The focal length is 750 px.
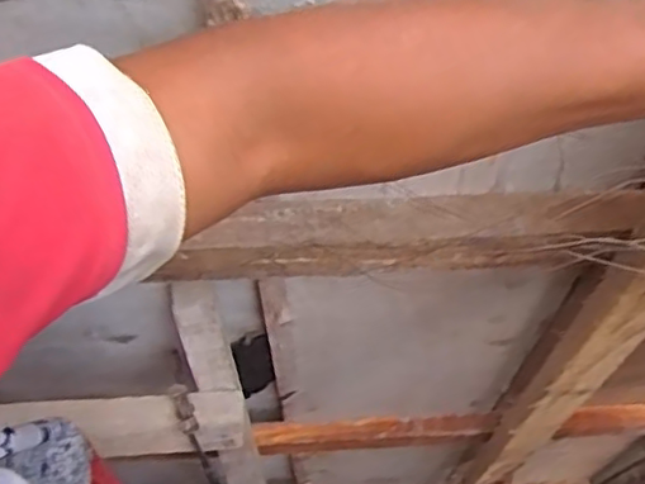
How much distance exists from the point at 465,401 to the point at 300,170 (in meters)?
0.807

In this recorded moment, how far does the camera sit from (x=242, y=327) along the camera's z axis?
0.839 meters

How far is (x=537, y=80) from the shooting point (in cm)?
30.9

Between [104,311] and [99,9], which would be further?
[104,311]

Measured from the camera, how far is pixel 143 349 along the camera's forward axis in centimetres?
87.6

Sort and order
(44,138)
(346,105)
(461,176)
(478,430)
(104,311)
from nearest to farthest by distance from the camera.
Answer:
(44,138), (346,105), (461,176), (104,311), (478,430)

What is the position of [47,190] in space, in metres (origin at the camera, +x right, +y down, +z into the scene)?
(-0.095, -0.018, 0.259)

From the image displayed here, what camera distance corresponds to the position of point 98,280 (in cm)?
28.0

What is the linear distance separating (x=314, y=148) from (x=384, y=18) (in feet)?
0.199

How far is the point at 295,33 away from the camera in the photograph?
0.307 metres

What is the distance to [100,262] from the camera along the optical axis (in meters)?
0.273

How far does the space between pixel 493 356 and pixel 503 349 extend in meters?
0.028

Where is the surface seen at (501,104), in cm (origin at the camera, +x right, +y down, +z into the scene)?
(7.4, -5.7, 31.3)

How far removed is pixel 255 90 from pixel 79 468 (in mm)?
246

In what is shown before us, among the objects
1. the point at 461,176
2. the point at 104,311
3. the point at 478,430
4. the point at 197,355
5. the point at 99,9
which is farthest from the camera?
the point at 478,430

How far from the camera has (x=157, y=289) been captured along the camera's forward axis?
772 mm

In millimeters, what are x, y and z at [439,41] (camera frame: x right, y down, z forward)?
(47, -82, 304)

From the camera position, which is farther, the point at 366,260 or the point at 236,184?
the point at 366,260

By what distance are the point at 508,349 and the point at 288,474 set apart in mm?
873

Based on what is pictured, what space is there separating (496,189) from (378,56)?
0.946 ft

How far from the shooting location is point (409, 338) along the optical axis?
32.49 inches

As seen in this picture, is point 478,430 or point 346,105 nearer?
point 346,105

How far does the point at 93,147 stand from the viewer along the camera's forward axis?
0.267 metres
